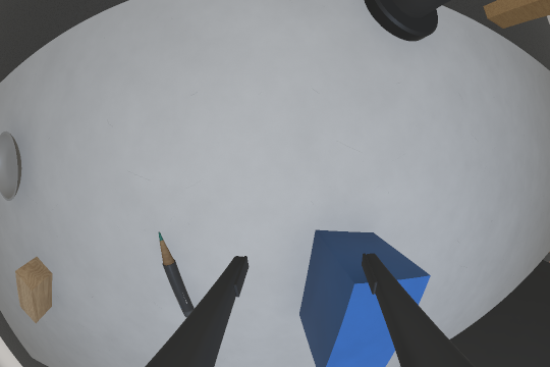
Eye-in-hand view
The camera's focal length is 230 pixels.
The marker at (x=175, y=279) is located 13.2 centimeters from the end effector's fingertips.
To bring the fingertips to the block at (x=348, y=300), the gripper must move 2.6 centimeters right, 2.0 centimeters down and 1.4 centimeters back.
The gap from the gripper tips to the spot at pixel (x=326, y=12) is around 21.2 centimeters.
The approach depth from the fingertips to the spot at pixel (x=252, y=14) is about 8.4 centimeters.
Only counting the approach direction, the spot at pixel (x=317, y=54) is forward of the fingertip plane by 9.2 centimeters.
